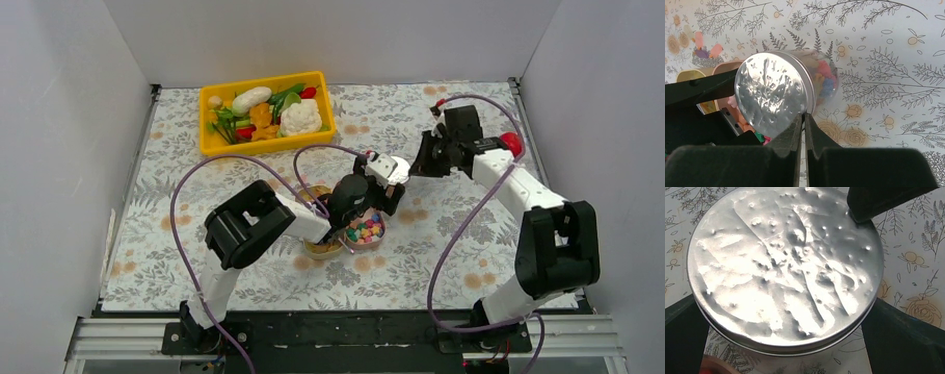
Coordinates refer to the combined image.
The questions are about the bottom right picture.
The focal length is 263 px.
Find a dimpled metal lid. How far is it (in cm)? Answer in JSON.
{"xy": [786, 259], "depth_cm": 10.7}
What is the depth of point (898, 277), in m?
0.215
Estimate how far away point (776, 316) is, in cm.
9.6
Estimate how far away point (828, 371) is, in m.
0.180
